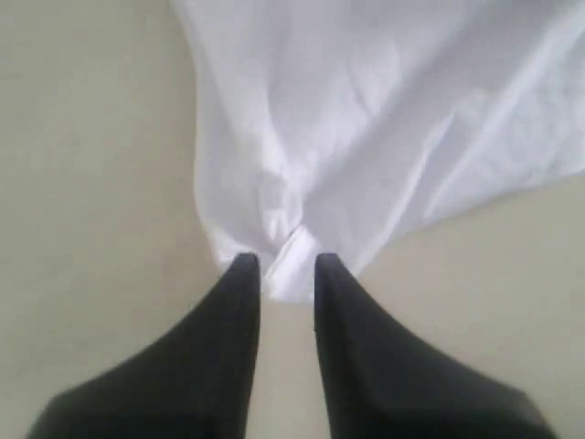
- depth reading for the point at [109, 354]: 21.9 cm
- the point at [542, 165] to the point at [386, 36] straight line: 12.5 cm
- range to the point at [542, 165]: 27.8 cm
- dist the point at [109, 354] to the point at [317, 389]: 10.8 cm
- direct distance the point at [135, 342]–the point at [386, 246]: 14.1 cm
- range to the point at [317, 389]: 24.3 cm
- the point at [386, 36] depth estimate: 25.4 cm
